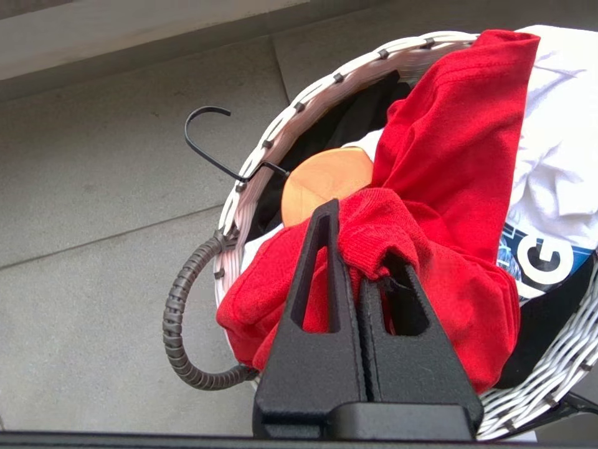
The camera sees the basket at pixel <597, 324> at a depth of 35.9cm.
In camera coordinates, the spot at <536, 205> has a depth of 34.9cm.
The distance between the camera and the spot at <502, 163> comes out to 31.2cm.
